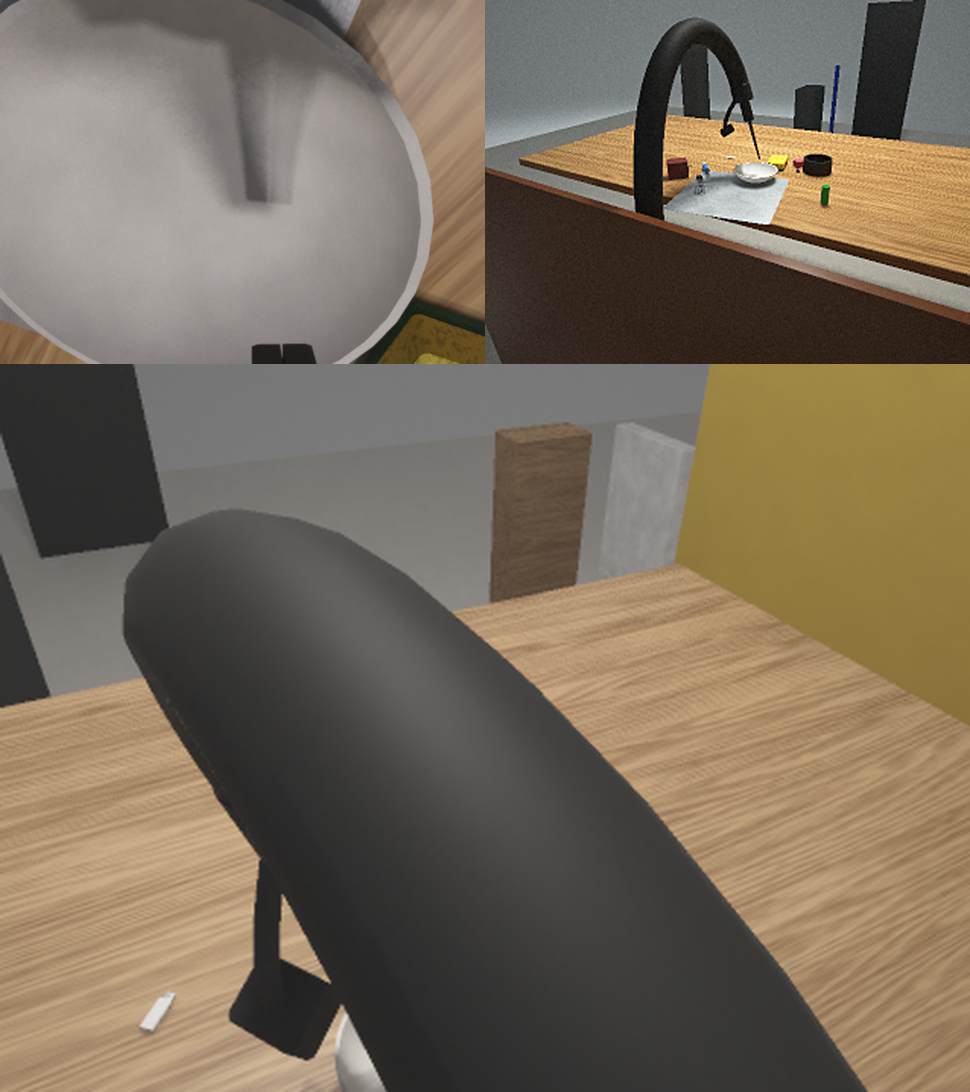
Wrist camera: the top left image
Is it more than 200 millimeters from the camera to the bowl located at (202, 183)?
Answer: No.
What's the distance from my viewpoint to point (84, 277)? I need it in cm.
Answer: 17.5 centimeters.
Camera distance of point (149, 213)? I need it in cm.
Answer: 16.9 centimeters.
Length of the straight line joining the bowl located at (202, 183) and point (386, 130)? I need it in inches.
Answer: 2.6 inches.
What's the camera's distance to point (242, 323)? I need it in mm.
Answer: 175 millimeters.
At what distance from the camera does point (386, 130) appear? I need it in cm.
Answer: 11.8 centimeters.
